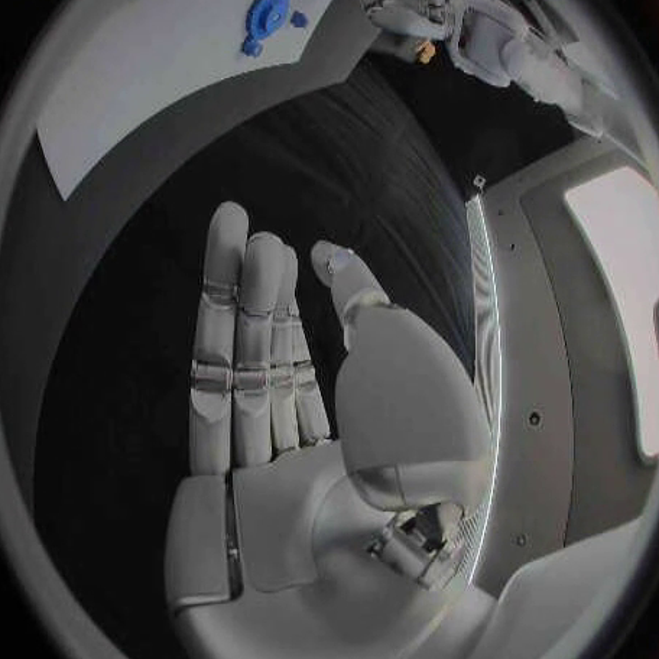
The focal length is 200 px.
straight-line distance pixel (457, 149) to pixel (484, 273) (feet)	4.7
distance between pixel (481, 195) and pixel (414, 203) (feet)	6.5
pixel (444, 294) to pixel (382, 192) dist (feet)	1.9
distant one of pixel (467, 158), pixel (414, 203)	pixel (467, 158)
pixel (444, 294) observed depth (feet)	3.4
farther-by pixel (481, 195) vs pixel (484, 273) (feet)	1.4
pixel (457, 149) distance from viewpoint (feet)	5.8
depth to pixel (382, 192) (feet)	2.9
